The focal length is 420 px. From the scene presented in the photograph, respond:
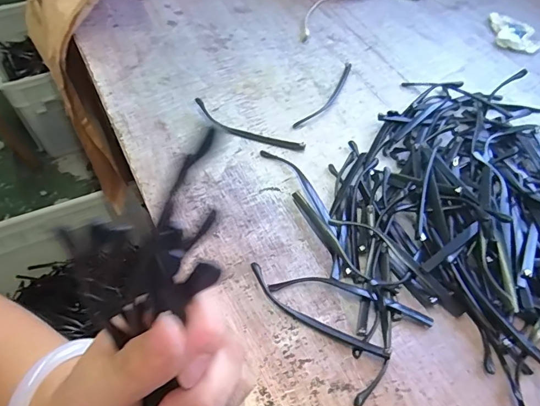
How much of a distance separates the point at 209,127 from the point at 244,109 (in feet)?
0.154

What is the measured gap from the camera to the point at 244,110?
1.665ft

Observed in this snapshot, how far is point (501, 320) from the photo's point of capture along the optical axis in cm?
32.4

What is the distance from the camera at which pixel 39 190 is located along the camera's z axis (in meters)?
1.407

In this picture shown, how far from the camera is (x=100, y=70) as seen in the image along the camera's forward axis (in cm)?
55.5

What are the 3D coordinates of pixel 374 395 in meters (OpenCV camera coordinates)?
(0.079, 0.145, 0.305)

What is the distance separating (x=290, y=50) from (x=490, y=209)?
353 mm

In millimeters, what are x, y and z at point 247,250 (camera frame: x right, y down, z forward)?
(-20, 45, 387)

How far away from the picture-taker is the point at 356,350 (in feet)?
1.063

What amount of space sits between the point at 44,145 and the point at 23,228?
55.9 centimetres

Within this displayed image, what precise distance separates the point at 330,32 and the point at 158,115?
28.3 cm

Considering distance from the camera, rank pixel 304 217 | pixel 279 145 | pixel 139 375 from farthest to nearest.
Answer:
pixel 279 145
pixel 304 217
pixel 139 375

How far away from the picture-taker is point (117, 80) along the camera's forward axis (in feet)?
1.789

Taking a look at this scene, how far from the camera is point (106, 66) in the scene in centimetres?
56.1

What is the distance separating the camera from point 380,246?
370 mm

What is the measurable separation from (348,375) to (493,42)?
523 mm

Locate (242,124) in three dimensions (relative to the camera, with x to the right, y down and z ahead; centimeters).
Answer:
(-3.0, -8.9, 49.4)

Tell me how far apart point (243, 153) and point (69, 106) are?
35.8 centimetres

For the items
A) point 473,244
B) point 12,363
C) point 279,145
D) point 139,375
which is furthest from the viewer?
point 279,145

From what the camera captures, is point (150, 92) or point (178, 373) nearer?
point (178, 373)

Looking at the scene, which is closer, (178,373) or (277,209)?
(178,373)

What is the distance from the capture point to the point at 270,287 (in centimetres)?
36.0
